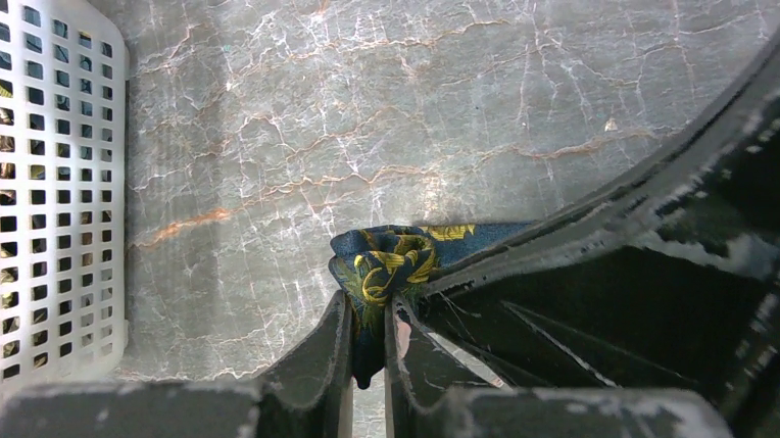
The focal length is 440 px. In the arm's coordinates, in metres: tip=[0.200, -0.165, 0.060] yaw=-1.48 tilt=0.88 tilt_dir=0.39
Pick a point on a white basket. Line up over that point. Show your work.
White basket: pixel (39, 48)
Spot straight below the gripper: (409, 282)
Offset right in the picture: about -0.139 m
Offset up in the picture: about 0.098 m
Picture right, in the arm's axes = (cos(yaw), sin(yaw)) = (cos(-1.48), sin(-1.48)) = (0.091, -0.996)
Picture up, in the arm's axes = (-sin(yaw), cos(yaw)) = (0.996, 0.091)
Move = offset right * picture right + offset up * picture up = -0.139 * (0.091, -0.996) + 0.098 * (0.996, 0.091) = (0.085, 0.147) m
Target = tip + move = (0.200, -0.165) + (0.085, 0.147) = (0.285, -0.018) m
Length of the move = sqrt(0.085^2 + 0.147^2) = 0.170 m
Lined up before moving (within 0.02 m)? 0.170 >= 0.02, so no
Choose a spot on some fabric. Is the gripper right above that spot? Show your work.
Fabric: pixel (388, 257)
Spot straight below the gripper: (409, 282)
Offset right in the picture: about 0.012 m, ignoring height (the point only appears left of the landing spot because of the viewpoint)
Offset up in the picture: about 0.016 m
Picture right, in the arm's axes = (cos(yaw), sin(yaw)) = (cos(-1.48), sin(-1.48)) = (0.091, -0.996)
Picture up, in the arm's axes = (-sin(yaw), cos(yaw)) = (0.996, 0.091)
Move = offset right * picture right + offset up * picture up = 0.012 * (0.091, -0.996) + 0.016 * (0.996, 0.091) = (0.017, -0.010) m
Target = tip + move = (0.200, -0.165) + (0.017, -0.010) = (0.217, -0.175) m
Length of the move = sqrt(0.017^2 + (-0.010)^2) = 0.01972 m
Lined up (within 0.02 m)? 0.01972 < 0.02, so yes
